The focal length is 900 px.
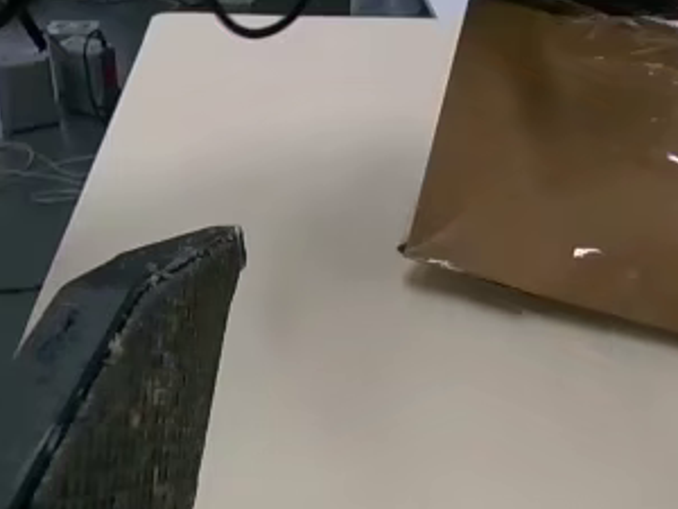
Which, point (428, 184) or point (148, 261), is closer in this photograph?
point (148, 261)

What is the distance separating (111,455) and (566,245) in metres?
0.31

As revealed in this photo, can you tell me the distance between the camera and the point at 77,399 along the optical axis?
6.8cm

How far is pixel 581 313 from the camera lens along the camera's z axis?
378 millimetres

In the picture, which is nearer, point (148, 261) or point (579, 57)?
point (148, 261)

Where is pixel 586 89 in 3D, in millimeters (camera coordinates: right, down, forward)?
(105, -70, 364)

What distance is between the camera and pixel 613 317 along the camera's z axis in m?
0.37

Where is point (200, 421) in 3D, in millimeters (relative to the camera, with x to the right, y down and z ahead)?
(-14, 16, 93)

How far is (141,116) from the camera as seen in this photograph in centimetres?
52.6

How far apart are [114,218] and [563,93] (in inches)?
8.54

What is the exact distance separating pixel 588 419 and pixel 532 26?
6.47 inches

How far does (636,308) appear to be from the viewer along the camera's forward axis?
353 mm

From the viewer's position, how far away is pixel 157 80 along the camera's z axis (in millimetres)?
569

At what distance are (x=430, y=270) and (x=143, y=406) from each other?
0.33 m

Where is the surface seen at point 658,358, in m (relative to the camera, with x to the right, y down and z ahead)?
(0.130, 0.043, 0.355)

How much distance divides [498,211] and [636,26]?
0.320 feet

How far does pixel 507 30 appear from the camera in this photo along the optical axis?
0.37 m

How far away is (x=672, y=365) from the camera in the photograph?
35.2 centimetres

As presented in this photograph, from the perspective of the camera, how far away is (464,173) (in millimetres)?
377

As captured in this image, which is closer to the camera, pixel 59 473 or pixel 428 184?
pixel 59 473
